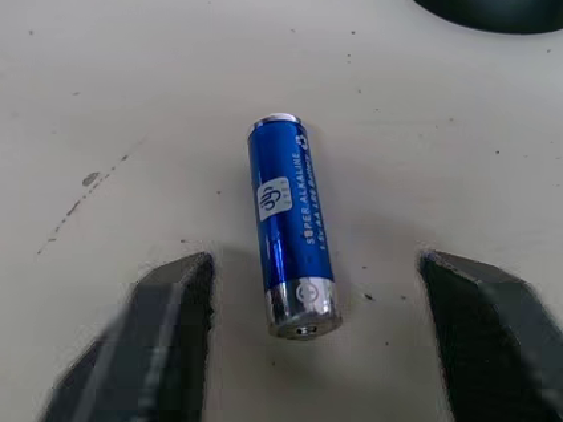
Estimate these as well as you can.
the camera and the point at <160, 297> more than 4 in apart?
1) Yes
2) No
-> 2
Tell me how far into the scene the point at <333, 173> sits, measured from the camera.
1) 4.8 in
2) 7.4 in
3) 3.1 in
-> 1
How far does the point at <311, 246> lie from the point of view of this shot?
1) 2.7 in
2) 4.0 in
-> 2
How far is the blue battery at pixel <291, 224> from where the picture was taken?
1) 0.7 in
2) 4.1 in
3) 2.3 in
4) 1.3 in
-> 2
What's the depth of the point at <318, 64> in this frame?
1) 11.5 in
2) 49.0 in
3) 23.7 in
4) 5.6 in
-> 4
